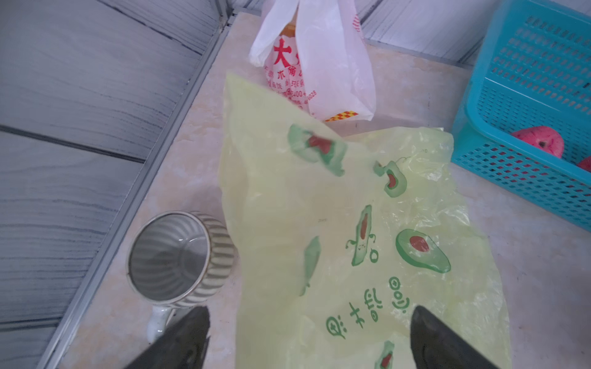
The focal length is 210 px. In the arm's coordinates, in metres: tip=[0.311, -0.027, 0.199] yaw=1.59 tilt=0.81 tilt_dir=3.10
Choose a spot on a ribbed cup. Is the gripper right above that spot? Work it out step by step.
Ribbed cup: at (178, 255)
Going straight down, the gripper lands at: (292, 286)
Gap right in the image: about -0.143 m
Gap up in the image: about 0.035 m
Image right, in the arm's axes = (cos(yaw), sin(yaw)) = (cos(1.59), sin(1.59)) = (-0.019, 1.000)
Image up, in the arm's axes = (-sin(yaw), cos(yaw)) = (-1.000, -0.019)
Move = gap right * image right + gap up * image up = -0.143 * (-0.019, 1.000) + 0.035 * (-1.000, -0.019) = (-0.032, -0.144) m
Target = tip + move = (0.311, -0.027) + (-0.032, -0.144) = (0.279, -0.171) m
Length of the move = sqrt((-0.032)^2 + (-0.144)^2) = 0.148 m
Lined up (within 0.02 m)? 0.148 >= 0.02, so no
